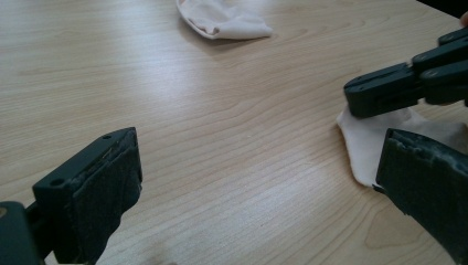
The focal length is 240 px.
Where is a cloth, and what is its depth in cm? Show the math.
Location: (216, 19)
Opposite edges: (184, 19), (263, 19)
Apparent span = 263 - 184 = 79 px
Real span ≈ 9.4 cm
Distance from the camera = focal length · real span / apparent span = 240 · 9.4 / 79 = 28.6 cm
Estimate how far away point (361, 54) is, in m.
0.286
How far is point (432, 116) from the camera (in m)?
0.218
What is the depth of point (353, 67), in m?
0.261
